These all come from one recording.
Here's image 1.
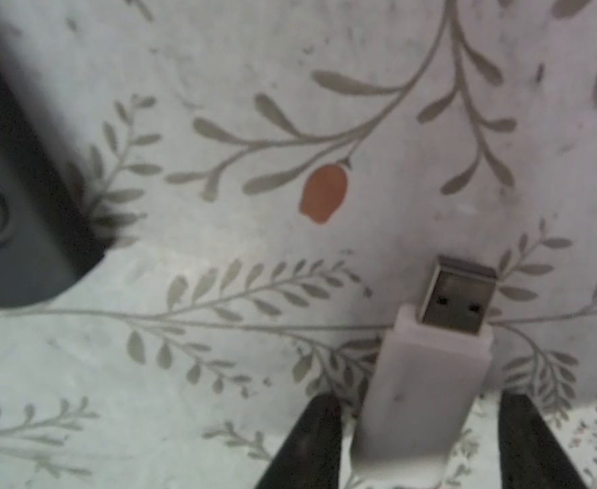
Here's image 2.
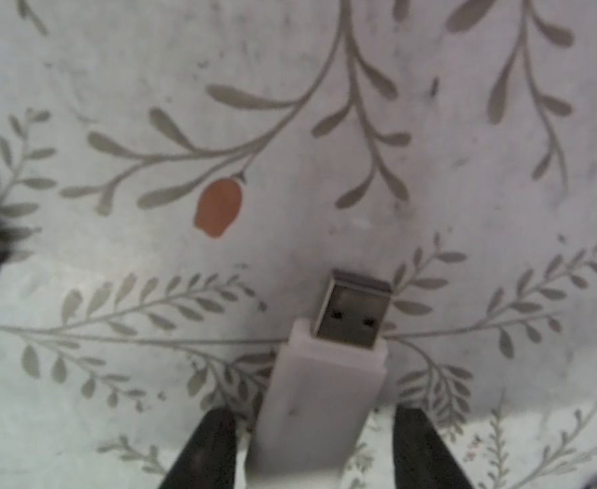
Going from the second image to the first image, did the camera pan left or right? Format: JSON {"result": "left"}
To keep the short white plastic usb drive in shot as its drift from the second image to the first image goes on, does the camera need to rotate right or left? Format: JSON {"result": "right"}
